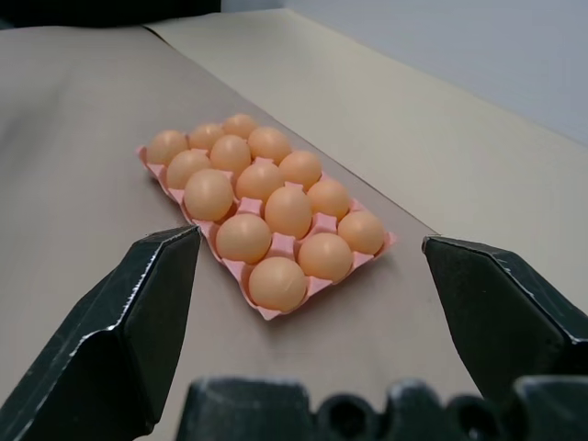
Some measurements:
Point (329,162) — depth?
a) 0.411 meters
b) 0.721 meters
a
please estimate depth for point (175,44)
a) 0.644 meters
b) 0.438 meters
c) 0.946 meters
a
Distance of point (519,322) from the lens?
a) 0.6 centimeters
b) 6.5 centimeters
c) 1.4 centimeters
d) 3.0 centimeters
b
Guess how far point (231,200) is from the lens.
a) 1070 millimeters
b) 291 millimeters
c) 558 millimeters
b
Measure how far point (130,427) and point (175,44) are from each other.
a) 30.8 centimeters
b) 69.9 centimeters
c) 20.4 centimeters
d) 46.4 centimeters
b
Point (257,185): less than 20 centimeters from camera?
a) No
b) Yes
a
